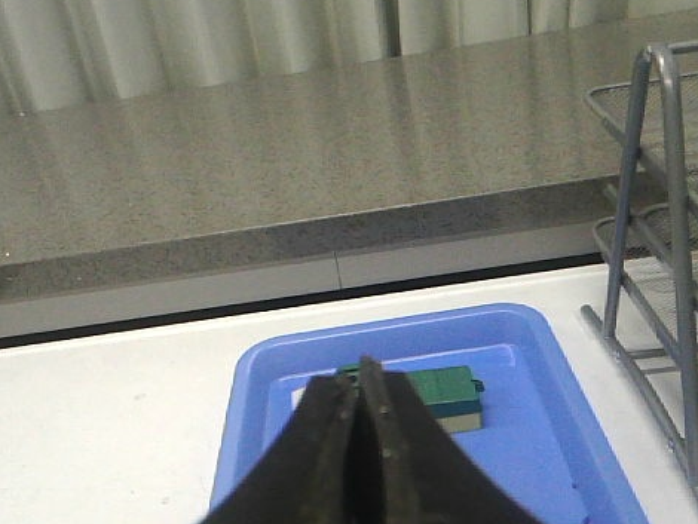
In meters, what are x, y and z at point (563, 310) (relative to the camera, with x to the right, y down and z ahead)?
(0.196, 0.045, 0.666)

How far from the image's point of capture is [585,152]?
74.2 cm

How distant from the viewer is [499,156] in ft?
2.52

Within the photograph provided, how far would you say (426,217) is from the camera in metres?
0.70

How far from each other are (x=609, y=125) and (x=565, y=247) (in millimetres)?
207

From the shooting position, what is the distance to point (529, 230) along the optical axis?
71.4cm

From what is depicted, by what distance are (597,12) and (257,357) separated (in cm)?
92.5

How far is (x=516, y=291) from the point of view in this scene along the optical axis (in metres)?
0.71

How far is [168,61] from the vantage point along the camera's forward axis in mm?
1283

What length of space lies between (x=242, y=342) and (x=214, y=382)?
2.44 inches

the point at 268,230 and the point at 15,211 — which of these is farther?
the point at 15,211

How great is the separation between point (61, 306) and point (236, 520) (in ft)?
2.40

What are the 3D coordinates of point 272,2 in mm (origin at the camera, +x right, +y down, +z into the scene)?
(-127, -430, 1207)

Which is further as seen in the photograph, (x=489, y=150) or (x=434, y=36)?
(x=434, y=36)

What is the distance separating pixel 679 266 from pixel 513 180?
0.30 metres

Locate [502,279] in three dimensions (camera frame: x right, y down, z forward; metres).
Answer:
(0.154, 0.018, 0.730)

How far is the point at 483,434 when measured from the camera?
53.8 cm

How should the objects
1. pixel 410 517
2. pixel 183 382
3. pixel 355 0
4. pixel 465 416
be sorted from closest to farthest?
pixel 410 517, pixel 465 416, pixel 183 382, pixel 355 0

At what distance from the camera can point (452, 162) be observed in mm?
777

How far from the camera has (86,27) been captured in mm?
1248

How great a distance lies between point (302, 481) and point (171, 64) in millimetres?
1294

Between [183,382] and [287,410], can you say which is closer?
[287,410]

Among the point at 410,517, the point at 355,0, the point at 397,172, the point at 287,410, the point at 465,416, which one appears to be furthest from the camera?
the point at 355,0
